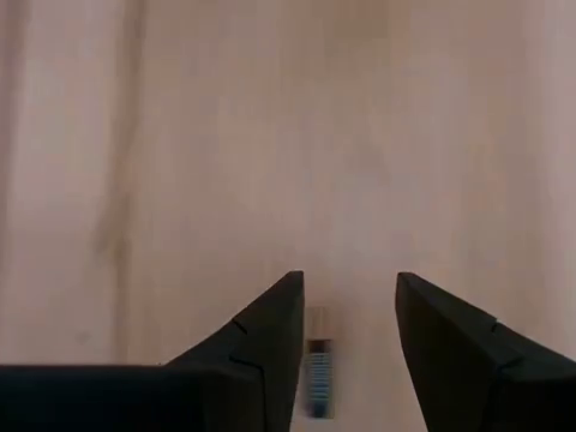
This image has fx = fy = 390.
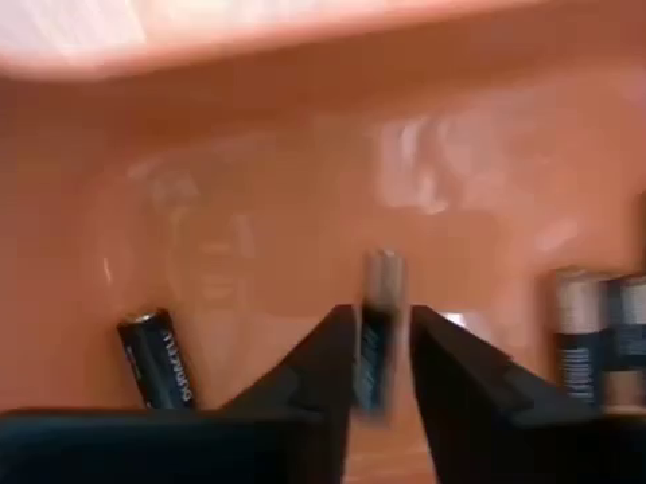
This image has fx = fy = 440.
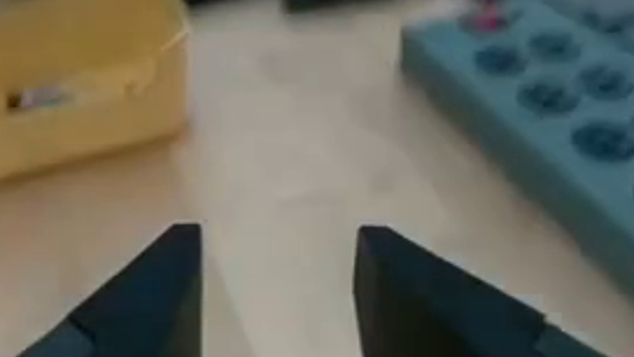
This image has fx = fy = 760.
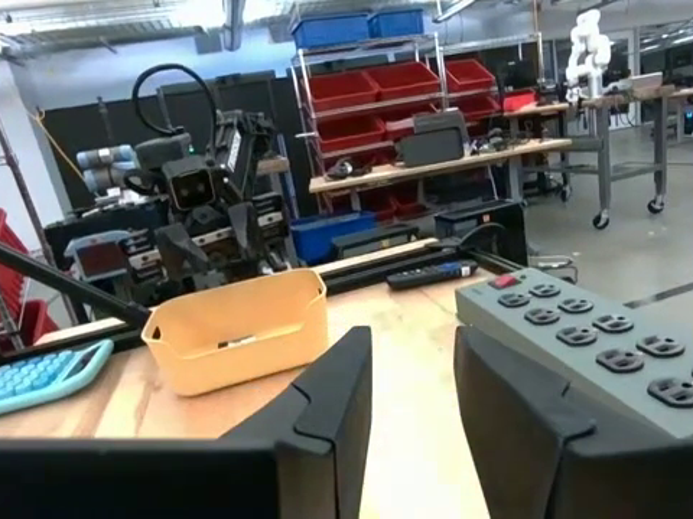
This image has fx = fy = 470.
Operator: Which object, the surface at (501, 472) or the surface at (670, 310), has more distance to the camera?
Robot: the surface at (670, 310)
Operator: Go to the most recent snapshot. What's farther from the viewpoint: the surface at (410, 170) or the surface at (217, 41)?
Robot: the surface at (217, 41)
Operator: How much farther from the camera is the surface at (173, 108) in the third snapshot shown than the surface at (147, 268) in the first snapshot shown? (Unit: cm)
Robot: 34.8 cm
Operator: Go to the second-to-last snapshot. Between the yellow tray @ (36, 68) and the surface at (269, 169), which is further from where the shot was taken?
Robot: the yellow tray @ (36, 68)
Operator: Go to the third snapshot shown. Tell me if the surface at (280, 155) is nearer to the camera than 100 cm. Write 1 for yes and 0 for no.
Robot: 1
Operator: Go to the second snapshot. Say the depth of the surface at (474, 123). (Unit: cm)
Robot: 13.3 cm
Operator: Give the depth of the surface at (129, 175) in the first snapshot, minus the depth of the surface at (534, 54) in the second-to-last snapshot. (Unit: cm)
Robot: -33.3 cm
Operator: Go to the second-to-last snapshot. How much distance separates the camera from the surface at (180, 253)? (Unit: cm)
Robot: 9.3 cm
